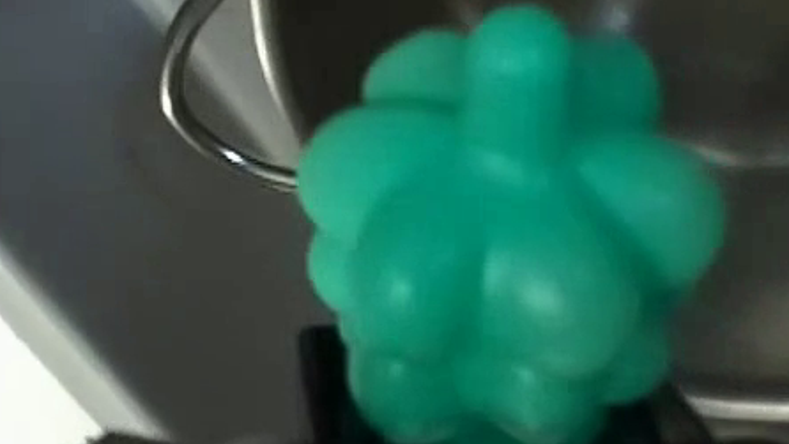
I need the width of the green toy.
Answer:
4.2 centimetres
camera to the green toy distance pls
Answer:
13.5 centimetres
